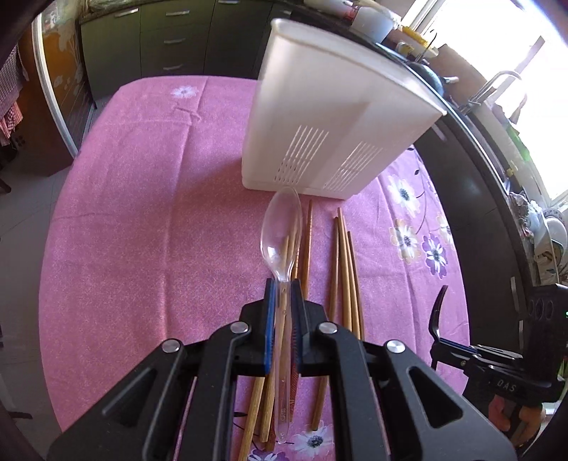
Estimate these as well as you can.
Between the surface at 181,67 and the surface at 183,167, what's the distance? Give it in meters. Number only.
1.559
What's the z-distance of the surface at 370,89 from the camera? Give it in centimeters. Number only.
10.8
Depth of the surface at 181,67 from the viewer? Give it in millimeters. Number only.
1109
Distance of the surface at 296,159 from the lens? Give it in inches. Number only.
7.0
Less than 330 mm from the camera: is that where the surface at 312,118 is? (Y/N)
Y
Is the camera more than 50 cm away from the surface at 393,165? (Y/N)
N
